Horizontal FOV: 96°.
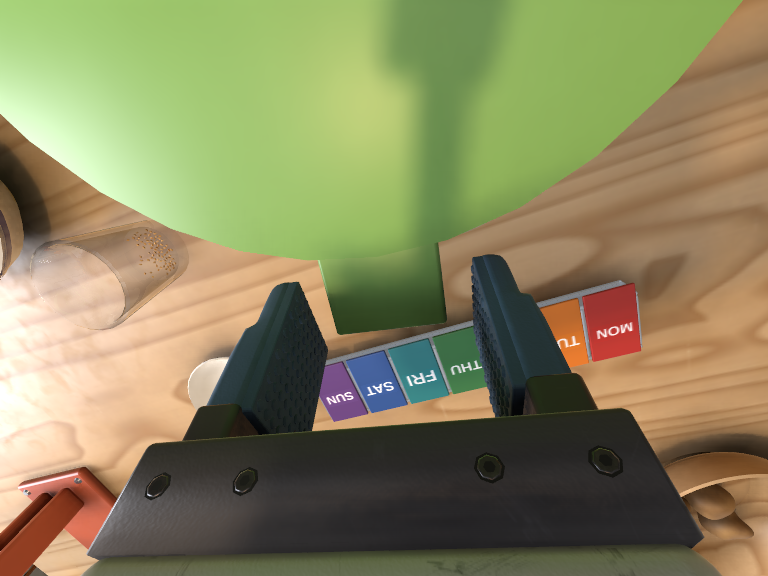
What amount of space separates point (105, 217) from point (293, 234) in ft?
0.797

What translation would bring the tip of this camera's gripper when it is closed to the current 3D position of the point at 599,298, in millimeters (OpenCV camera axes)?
(144, -1, 102)

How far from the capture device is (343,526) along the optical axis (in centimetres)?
5.4

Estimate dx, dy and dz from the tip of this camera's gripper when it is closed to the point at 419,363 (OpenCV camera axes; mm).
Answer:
(25, 51, 136)

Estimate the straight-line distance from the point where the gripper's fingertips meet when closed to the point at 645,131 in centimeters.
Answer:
20.6

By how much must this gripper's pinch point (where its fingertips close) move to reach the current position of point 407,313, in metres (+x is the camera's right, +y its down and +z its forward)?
(0.005, 0.001, -0.013)

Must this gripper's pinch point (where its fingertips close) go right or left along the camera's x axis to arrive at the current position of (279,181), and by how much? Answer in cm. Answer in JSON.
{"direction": "left", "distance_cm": 3.3}

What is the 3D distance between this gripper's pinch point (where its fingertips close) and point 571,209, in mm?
174

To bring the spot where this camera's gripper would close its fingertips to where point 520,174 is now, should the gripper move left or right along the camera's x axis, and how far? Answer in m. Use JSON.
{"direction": "right", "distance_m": 0.035}

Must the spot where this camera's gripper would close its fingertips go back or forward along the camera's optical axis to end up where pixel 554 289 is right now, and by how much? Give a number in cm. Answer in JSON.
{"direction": "forward", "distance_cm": 12.9}

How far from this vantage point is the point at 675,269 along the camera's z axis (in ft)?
0.809

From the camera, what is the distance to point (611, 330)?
242 mm

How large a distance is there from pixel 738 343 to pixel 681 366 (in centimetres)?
4.1

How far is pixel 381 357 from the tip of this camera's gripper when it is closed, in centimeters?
14.4

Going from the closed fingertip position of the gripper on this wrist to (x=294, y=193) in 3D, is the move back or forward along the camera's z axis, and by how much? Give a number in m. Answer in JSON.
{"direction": "back", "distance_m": 0.031}

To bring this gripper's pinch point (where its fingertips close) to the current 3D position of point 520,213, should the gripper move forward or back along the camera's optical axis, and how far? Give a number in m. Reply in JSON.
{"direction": "forward", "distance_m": 0.107}

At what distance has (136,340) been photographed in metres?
0.310

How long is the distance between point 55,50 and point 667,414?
430mm

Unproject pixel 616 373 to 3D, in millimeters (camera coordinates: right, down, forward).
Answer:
(194, 71, 287)

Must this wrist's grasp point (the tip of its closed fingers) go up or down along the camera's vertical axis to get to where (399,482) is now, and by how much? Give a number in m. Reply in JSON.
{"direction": "down", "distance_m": 0.025}
